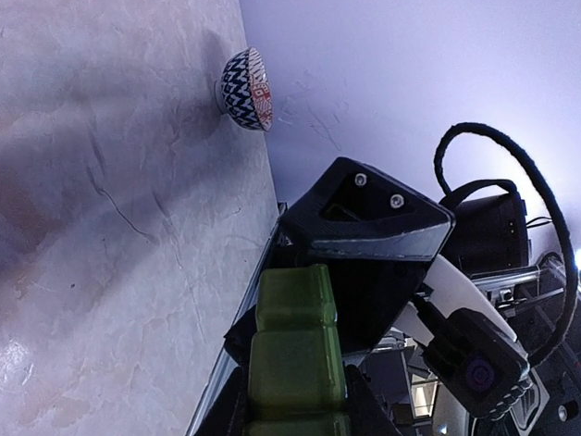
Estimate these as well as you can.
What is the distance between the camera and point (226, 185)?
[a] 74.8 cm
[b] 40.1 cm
[b] 40.1 cm
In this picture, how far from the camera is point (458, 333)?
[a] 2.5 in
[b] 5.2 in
[b] 5.2 in
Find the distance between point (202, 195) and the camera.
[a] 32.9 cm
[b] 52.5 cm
[a] 32.9 cm
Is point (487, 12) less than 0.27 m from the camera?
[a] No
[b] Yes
[a] No
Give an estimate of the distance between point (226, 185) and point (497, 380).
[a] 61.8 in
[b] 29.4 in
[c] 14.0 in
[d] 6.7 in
[c] 14.0 in
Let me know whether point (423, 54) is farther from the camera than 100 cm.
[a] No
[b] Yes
[a] No
